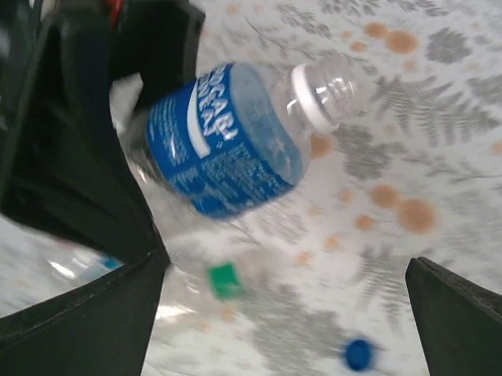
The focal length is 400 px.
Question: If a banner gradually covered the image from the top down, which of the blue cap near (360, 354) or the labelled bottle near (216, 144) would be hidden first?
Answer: The labelled bottle

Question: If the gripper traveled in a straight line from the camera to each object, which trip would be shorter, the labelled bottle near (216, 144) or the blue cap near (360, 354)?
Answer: The labelled bottle

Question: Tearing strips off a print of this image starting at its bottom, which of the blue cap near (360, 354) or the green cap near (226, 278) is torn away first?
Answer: The blue cap

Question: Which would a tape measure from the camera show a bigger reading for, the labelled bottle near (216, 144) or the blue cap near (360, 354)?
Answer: The blue cap

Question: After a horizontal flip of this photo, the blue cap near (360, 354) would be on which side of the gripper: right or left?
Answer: Left

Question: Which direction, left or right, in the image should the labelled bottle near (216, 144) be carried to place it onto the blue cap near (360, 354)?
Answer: Right

